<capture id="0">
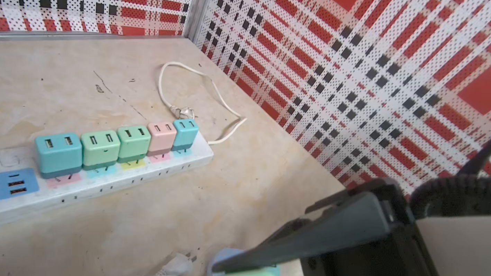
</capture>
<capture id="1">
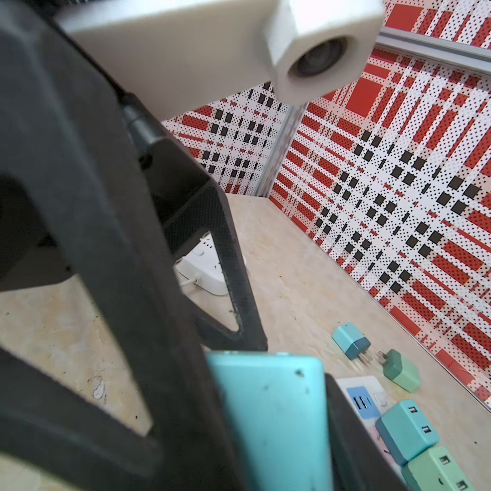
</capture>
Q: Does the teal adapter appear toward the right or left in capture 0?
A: left
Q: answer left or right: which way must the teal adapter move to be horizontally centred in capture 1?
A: left
